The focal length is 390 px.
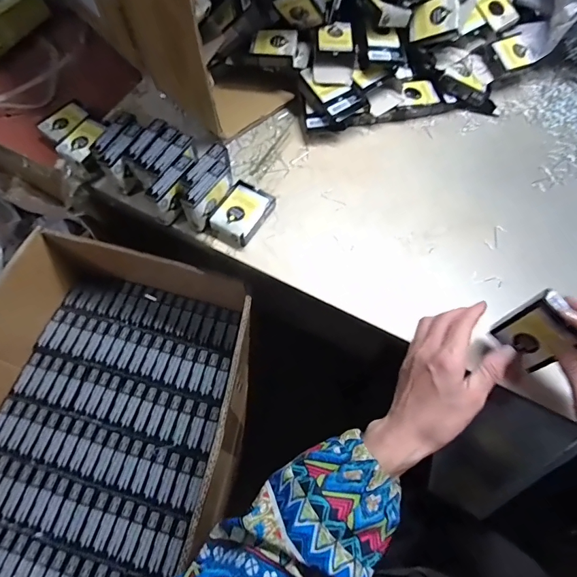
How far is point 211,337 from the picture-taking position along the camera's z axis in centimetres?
59.9

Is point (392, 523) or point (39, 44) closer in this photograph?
point (392, 523)

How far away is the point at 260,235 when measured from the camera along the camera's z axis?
48.1 centimetres

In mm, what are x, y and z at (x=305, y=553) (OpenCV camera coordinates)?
(12, 196, 285)

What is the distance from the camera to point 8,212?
0.770 metres

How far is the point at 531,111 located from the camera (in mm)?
561

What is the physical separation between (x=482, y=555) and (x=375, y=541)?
12.45 inches

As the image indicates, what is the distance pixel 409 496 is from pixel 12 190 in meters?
0.907

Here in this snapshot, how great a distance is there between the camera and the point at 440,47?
548 millimetres

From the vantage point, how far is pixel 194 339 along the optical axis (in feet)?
1.966

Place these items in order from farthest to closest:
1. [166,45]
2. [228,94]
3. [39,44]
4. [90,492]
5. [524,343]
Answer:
[39,44] > [228,94] > [90,492] > [166,45] > [524,343]

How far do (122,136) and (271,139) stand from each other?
197 mm

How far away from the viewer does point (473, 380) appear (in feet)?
1.099

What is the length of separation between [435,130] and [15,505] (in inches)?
30.02

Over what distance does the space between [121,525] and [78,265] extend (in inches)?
14.81

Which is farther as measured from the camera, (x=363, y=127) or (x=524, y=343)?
(x=363, y=127)

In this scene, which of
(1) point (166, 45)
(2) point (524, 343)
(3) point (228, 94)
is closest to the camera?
(2) point (524, 343)

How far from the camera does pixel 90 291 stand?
63.2 cm

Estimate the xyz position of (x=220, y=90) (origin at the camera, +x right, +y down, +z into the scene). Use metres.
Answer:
(-0.100, -0.294, 0.570)

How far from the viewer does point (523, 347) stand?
37.7 cm

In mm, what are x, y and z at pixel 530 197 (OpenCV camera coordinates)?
(316, -119, 504)

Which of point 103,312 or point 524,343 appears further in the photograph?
point 103,312

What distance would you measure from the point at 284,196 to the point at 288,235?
56mm
